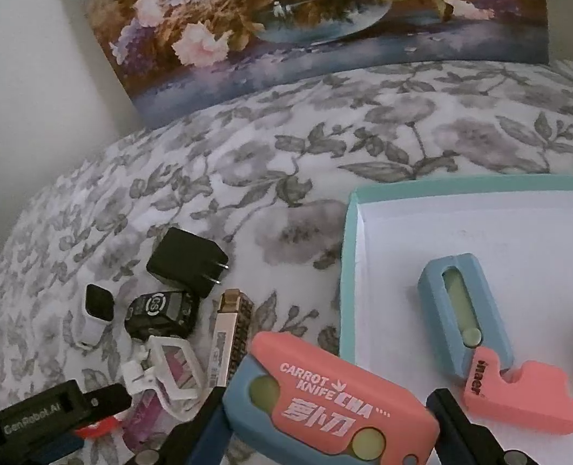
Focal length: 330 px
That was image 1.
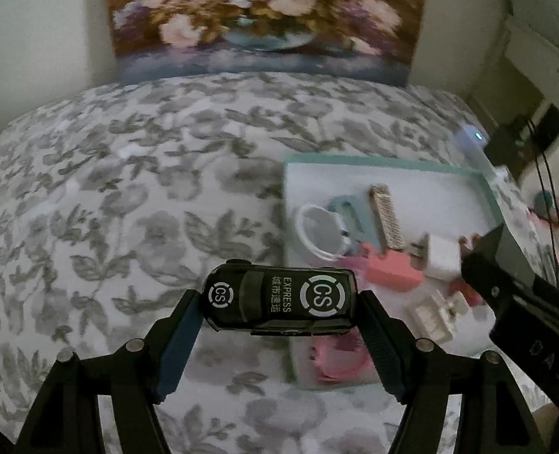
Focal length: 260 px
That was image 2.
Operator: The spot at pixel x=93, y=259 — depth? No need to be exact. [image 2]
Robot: 23 cm
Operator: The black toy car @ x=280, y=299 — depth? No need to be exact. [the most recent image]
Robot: 10 cm
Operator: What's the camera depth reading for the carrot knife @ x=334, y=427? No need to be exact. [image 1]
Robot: 8 cm
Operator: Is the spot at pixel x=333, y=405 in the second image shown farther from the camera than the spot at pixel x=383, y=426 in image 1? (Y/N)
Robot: Y
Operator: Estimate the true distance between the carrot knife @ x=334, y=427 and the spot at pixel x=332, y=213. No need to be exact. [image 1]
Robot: 17 cm
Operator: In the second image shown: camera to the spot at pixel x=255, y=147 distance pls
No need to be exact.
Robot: 31 cm
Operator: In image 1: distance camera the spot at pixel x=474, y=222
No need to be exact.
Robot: 19 cm
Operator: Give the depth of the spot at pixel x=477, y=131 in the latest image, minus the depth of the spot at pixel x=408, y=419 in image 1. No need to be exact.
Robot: 26 cm
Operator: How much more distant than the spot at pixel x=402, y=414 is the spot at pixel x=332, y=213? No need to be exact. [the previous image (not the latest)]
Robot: 16 cm
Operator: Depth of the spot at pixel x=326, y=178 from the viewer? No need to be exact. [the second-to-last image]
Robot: 27 cm
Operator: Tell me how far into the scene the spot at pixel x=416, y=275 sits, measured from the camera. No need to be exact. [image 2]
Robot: 21 cm
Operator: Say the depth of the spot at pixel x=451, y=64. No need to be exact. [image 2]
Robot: 42 cm
